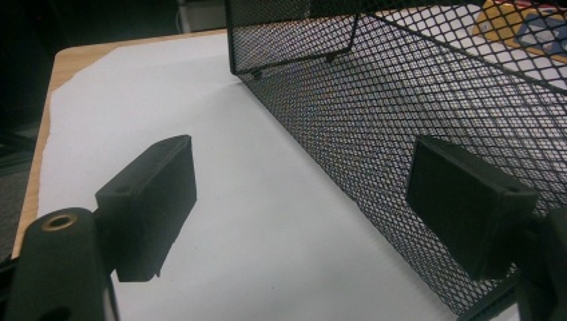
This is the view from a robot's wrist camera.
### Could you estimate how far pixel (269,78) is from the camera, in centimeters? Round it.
34 centimeters

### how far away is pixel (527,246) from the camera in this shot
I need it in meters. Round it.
0.07 meters

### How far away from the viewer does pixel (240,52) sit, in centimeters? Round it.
31 centimeters

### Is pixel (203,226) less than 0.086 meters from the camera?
nope

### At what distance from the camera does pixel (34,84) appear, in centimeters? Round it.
123 centimeters

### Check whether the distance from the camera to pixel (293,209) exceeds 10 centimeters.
yep

